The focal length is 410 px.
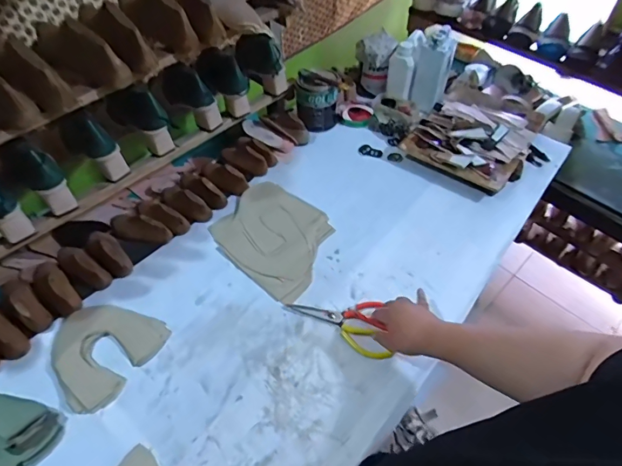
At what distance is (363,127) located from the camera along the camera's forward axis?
1.093 m

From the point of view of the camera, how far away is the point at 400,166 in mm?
1007

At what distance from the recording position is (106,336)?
0.730 metres

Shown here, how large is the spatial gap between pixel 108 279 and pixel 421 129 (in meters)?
0.777

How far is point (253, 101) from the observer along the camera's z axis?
107.2cm

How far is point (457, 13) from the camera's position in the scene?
50.47 inches

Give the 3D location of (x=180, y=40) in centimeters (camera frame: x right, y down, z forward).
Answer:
(-23.9, -35.4, 76.2)

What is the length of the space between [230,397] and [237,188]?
0.467 metres

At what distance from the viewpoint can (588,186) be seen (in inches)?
45.43

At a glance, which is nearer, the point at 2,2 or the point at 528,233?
the point at 2,2

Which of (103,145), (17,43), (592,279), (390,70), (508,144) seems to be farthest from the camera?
(592,279)

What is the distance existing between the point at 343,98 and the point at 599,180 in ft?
2.549

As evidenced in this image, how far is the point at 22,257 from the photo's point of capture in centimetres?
102.5

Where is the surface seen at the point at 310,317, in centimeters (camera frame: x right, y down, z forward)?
(0.0, 15.7, 75.8)

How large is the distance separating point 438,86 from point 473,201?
0.360 metres

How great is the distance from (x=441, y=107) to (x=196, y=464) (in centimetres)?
96.6

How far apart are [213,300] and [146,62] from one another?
1.433 ft

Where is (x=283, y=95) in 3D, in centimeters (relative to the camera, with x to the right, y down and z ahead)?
(-7.2, -35.8, 107.0)

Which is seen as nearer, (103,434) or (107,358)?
(103,434)

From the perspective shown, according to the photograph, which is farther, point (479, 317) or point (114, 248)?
point (479, 317)

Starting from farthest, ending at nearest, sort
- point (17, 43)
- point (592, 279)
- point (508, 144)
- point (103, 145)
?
point (592, 279), point (508, 144), point (103, 145), point (17, 43)

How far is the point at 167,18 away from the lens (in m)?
0.740

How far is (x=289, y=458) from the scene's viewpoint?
614 mm
